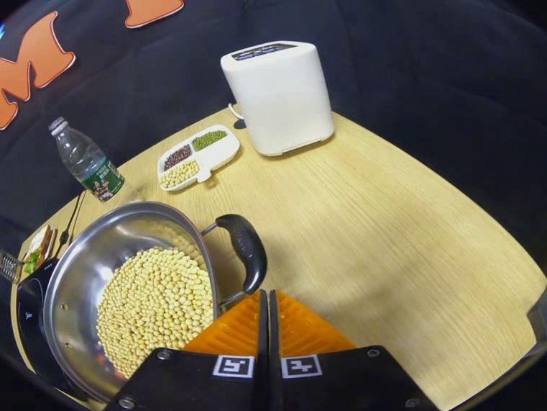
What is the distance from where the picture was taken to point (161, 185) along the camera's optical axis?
327 mm

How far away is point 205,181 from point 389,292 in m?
0.285

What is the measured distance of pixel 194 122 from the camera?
22.61 inches

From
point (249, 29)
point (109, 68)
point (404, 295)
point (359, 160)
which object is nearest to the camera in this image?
point (404, 295)

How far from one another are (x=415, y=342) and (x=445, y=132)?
2.010 feet

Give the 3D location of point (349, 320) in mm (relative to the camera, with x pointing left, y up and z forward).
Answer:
(-60, -103, 152)

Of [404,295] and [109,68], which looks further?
[109,68]

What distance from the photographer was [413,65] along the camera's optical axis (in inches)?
15.68

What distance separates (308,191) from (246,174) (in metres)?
0.096

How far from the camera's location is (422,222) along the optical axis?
18.6 centimetres

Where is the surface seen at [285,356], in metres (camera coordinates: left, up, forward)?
(-0.006, -0.072, 0.076)

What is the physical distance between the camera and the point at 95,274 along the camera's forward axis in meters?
0.226

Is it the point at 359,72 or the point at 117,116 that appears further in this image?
the point at 359,72

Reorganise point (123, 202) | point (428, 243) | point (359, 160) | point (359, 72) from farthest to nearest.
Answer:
point (359, 72) > point (123, 202) > point (359, 160) > point (428, 243)

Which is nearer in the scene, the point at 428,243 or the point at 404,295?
the point at 404,295

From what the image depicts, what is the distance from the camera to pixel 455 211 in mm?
179

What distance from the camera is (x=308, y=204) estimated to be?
24.3cm

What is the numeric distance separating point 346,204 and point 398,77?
523 millimetres

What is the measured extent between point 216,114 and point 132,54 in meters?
0.307

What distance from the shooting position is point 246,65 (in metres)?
0.202

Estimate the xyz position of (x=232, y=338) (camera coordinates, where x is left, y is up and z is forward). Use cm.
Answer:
(1.8, -7.0, 8.9)

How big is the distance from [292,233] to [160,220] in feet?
0.465

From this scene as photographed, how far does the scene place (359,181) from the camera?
0.795 feet
